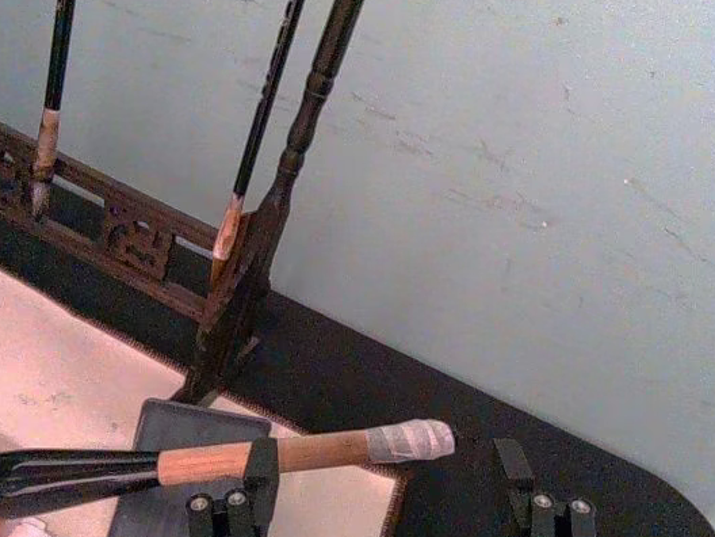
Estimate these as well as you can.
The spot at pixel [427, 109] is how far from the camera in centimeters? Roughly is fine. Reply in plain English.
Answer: Roughly 41 centimeters.
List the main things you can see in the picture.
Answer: A carved dark wooden rack with hanging brushes, a large brush with a wrapped end, a dark flat slab, a pale mat with a dark border, a black tabletop, a scuffed pale wall and two black gripper fingers.
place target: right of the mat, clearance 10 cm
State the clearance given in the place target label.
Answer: 10 cm
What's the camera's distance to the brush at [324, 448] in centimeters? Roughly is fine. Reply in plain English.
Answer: 20 centimeters.
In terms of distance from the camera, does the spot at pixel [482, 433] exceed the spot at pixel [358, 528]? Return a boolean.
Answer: true
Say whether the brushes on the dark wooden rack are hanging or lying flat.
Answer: Hanging
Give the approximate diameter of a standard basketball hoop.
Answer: About 46 cm (18 inches)
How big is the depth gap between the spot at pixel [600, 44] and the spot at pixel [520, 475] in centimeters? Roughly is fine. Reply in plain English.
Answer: 22 centimeters.
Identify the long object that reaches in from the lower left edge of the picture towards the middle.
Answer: It is a large brush with a black and wooden handle and pale wrapping around its tip.
